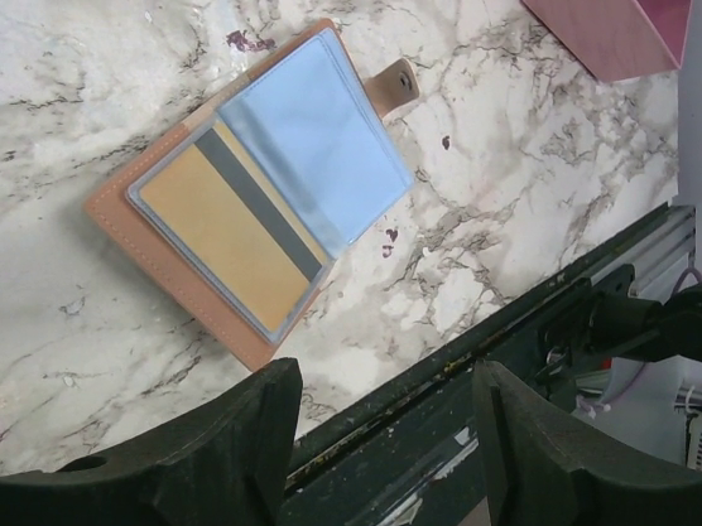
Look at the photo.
Compared with the jaws, is the pink tray at (624, 38) on the left or the right?
Answer: right
How much approach distance remains between the fingertips and the pink tray at (624, 38)?
Answer: ~32.6cm
